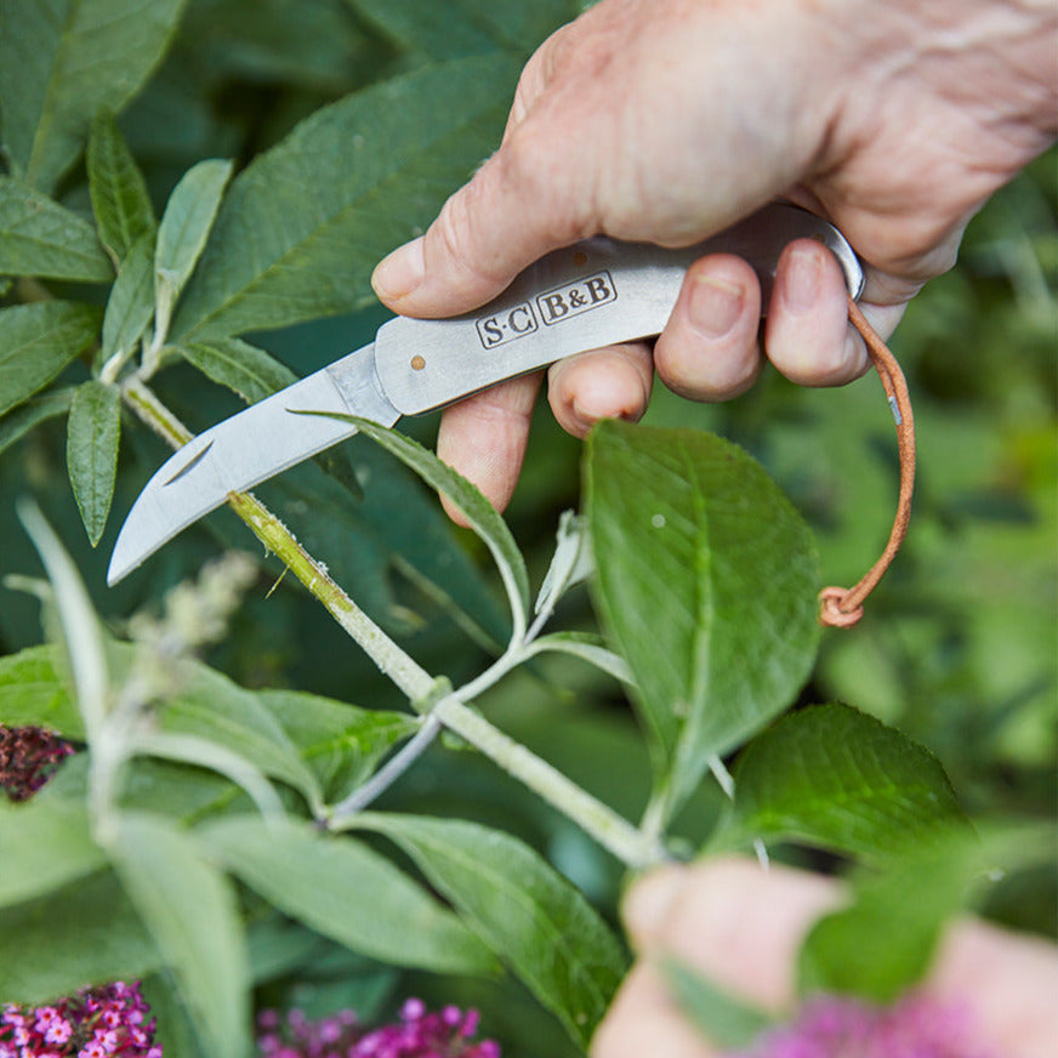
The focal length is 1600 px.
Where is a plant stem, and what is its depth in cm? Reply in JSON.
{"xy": [413, 673], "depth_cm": 29.2}
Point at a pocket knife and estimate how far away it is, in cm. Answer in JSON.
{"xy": [453, 360], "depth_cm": 33.6}
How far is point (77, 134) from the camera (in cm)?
36.3
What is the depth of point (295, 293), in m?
0.34
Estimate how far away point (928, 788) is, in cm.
27.7
